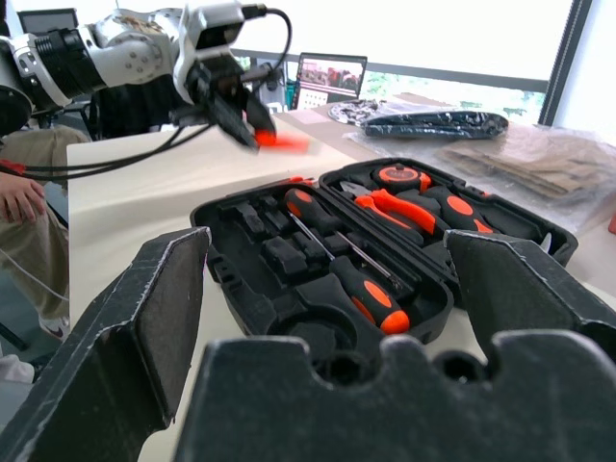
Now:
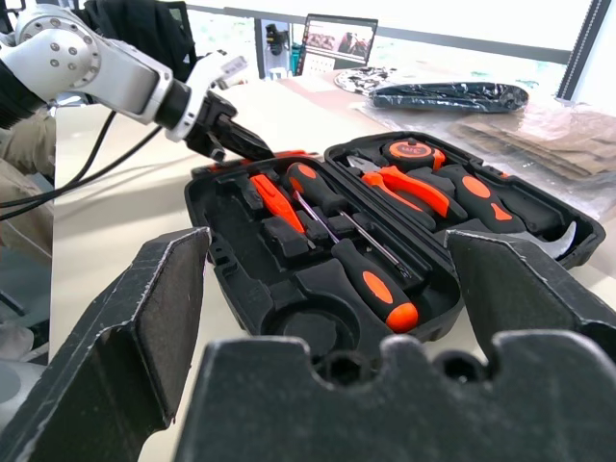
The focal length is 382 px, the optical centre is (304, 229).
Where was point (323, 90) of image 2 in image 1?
[318, 122]
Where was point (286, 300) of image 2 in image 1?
[288, 312]
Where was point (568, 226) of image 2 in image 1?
[544, 237]
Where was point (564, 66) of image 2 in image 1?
[543, 95]
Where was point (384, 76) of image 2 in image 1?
[374, 108]
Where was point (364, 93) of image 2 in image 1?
[356, 124]
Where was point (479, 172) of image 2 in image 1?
[463, 192]
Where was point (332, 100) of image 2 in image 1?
[326, 131]
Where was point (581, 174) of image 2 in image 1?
[559, 192]
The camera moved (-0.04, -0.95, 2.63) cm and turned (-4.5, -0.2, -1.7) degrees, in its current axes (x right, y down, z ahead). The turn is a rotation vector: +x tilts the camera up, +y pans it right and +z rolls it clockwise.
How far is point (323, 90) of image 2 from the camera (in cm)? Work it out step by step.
In image 1: (318, 122)
Lens distortion: small
Corrected for the turn = (318, 122) rotated by (4.5, 0.2, 1.7) degrees = (323, 89)
Parallax in y = 89 − 90 = -1 px, too small to triangulate
Estimated depth ≈ 71.9 cm
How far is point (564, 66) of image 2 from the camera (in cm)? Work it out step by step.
In image 1: (543, 95)
Lens distortion: small
Corrected for the turn = (543, 95) rotated by (4.5, 0.2, 1.7) degrees = (557, 67)
Parallax in x = 557 − 564 = -7 px, too small to triangulate
Estimated depth ≈ 86.8 cm
